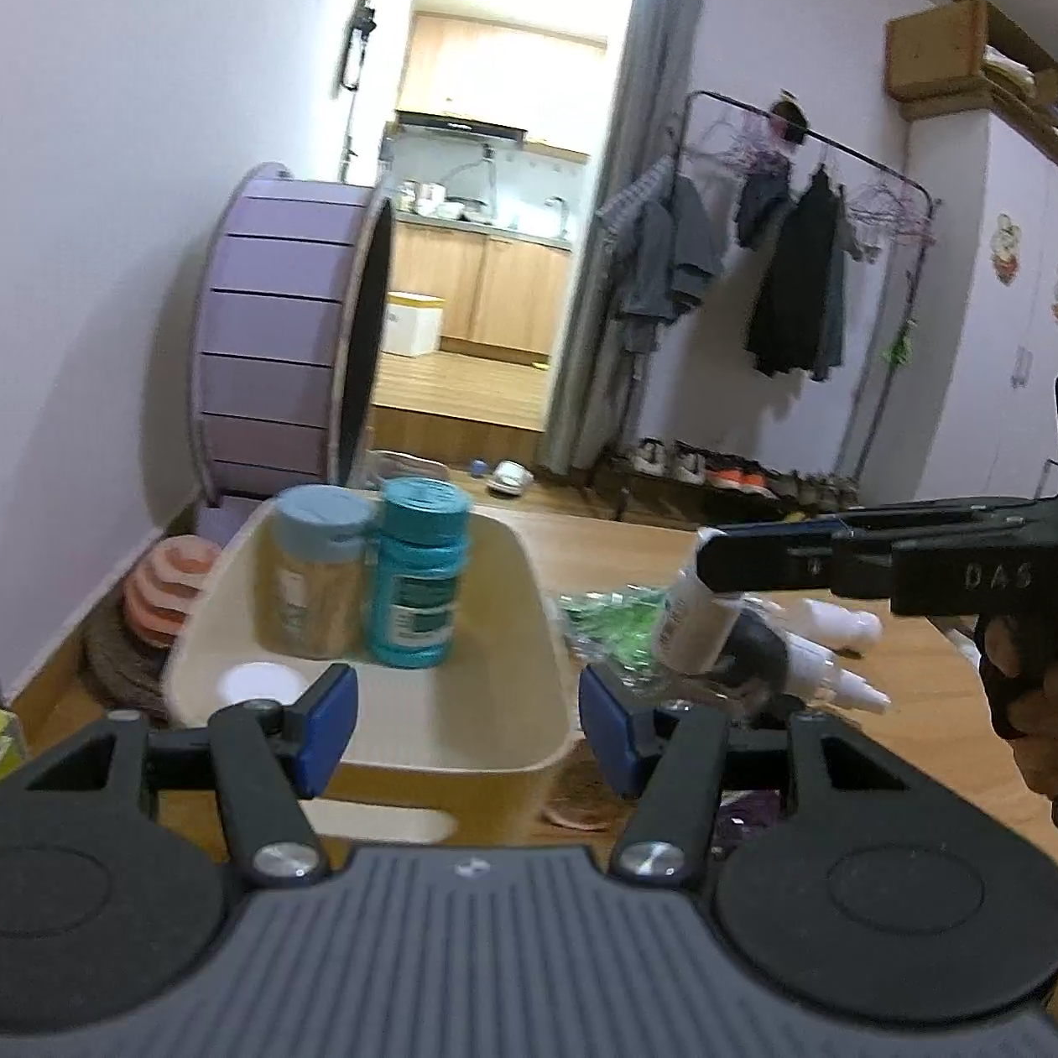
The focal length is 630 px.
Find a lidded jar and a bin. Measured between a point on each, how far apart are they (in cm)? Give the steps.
Lidded jar: pixel (314, 581), depth ≈ 29.7 cm
Bin: pixel (544, 639), depth ≈ 25.4 cm
Difference across the image ≈ 10.8 cm
Depth difference = 29.7 - 25.4 = 4.3 cm
Distance = √(difference across the image² + depth difference²) = √(10.8² + 4.3²) = 11.6 cm
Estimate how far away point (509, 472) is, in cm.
209.9
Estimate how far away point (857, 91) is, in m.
1.647
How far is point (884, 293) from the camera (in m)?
1.913
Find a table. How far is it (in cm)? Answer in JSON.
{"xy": [620, 547], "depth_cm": 52.0}
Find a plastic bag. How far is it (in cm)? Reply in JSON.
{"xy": [603, 631], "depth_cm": 36.0}
